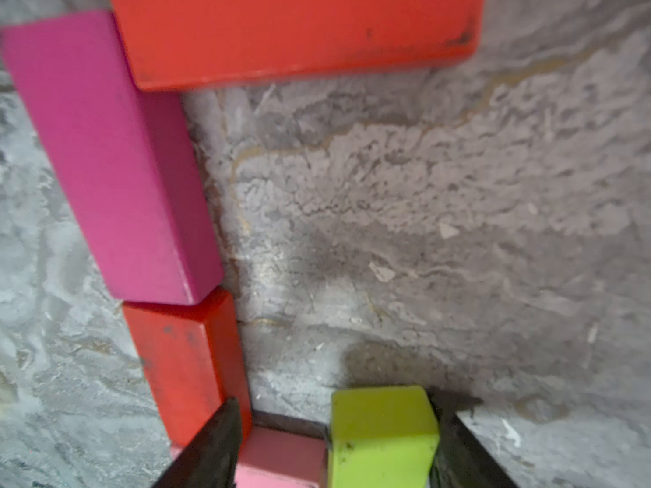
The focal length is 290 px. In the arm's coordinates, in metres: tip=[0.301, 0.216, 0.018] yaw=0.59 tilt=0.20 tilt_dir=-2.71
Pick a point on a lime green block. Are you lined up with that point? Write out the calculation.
Lime green block: pixel (385, 432)
Going straight down, the gripper lands at: (337, 415)
Offset right in the picture ≈ 0.015 m
Offset up in the picture ≈ 0.008 m, after correcting for the viewing angle (in raw pixels, the point is below the landing spot)
Picture right, in the arm's axes = (cos(yaw), sin(yaw)) = (cos(0.59), sin(0.59)) = (0.831, 0.556)
Picture up, in the arm's axes = (-sin(yaw), cos(yaw)) = (-0.556, 0.831)
Move = offset right × picture right + offset up × picture up = 0.015 × (0.831, 0.556) + 0.008 × (-0.556, 0.831) = (0.008, 0.015) m
New position = tip + move = (0.301, 0.216) + (0.008, 0.015) = (0.309, 0.231) m
Distance to move = √(0.008² + 0.015²) = 0.017 m
Lined up (within 0.02 m)? 0.017 < 0.02, so yes
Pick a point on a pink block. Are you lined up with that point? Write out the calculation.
Pink block: pixel (114, 135)
Going straight down, the gripper lands at: (337, 415)
Offset right in the picture ≈ -0.045 m
Offset up in the picture ≈ 0.081 m
Picture right, in the arm's axes = (cos(yaw), sin(yaw)) = (cos(0.59), sin(0.59)) = (0.831, 0.556)
Picture up, in the arm's axes = (-sin(yaw), cos(yaw)) = (-0.556, 0.831)
Move = offset right × picture right + offset up × picture up = -0.045 × (0.831, 0.556) + 0.081 × (-0.556, 0.831) = (-0.082, 0.042) m
New position = tip + move = (0.301, 0.216) + (-0.082, 0.042) = (0.219, 0.258) m
Distance to move = √((-0.082)² + 0.042²) = 0.092 m
Lined up (within 0.02 m)? 0.092 ≥ 0.02, so no
